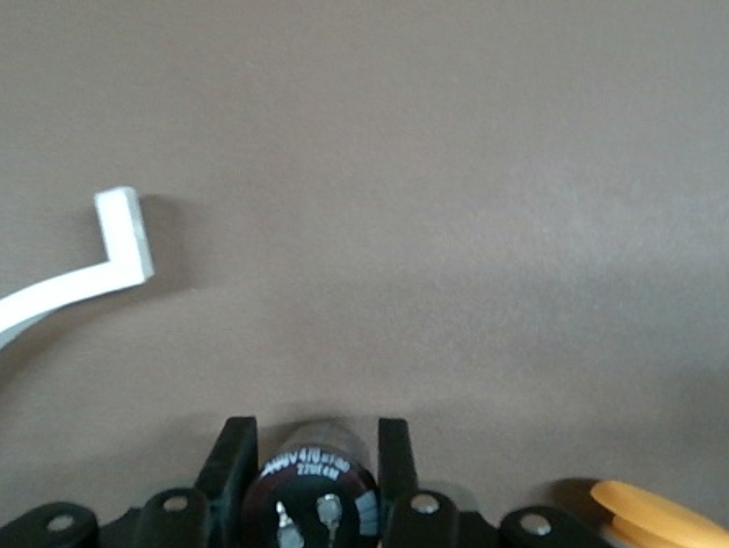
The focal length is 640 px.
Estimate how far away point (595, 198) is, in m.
0.195
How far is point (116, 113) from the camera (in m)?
0.182
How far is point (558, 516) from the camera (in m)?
0.111
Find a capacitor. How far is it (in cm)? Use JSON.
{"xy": [311, 501], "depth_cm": 12.3}
